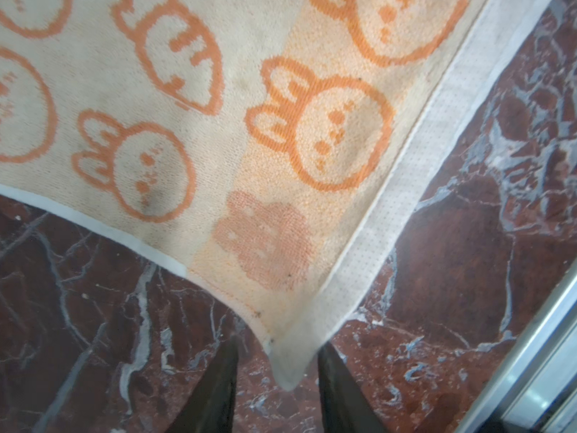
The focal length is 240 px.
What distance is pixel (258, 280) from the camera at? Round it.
I'd say 13 cm.
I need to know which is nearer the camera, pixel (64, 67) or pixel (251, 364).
The nearer one is pixel (64, 67).
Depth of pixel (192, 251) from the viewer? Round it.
Looks like 14 cm.
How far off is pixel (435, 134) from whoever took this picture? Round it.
Depth: 12 cm.
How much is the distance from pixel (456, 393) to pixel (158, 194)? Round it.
That's roughly 22 cm.
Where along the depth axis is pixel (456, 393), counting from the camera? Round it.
Roughly 17 cm.
